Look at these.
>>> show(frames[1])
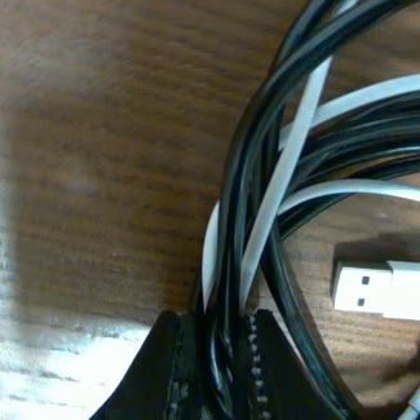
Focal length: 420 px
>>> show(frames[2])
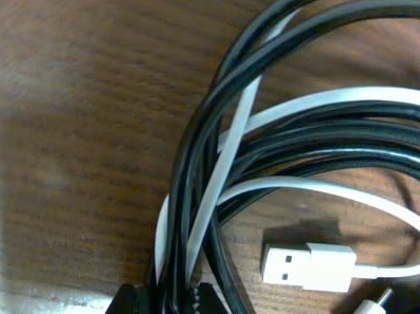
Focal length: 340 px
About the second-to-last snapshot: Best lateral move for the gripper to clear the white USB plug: left.
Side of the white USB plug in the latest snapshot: right.
